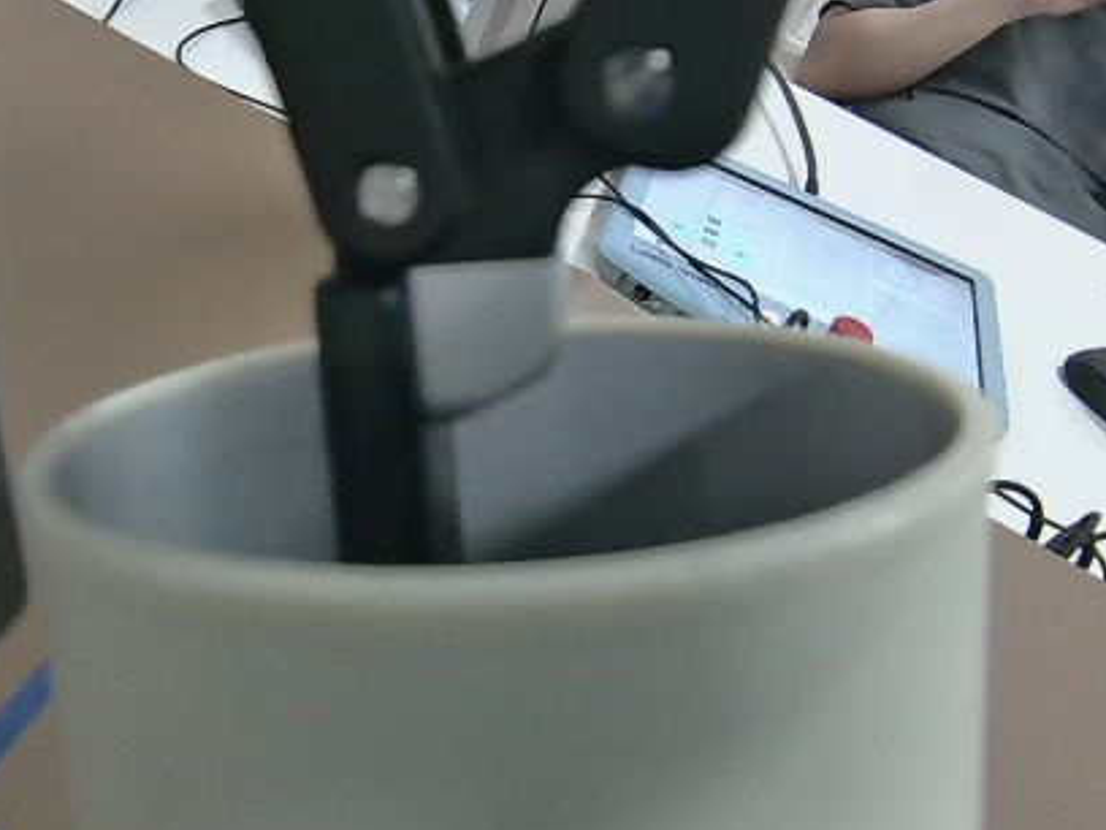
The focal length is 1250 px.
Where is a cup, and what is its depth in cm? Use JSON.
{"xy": [662, 736], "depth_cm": 8.9}
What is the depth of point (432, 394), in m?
0.118
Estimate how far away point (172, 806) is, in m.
0.099
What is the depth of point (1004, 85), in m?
1.465
